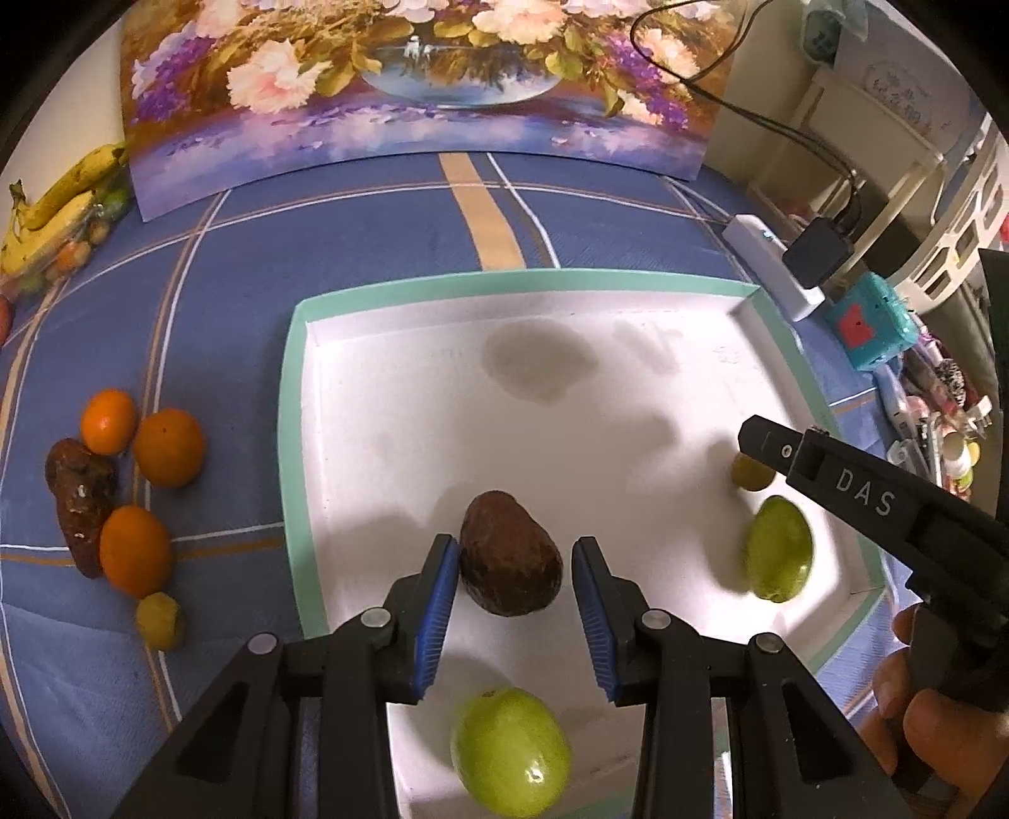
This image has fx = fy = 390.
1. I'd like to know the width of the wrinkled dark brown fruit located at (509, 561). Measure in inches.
approximately 1.6 inches
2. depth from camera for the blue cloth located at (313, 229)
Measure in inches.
approximately 8.0 inches
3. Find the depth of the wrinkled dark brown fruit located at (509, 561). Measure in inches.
approximately 4.5 inches
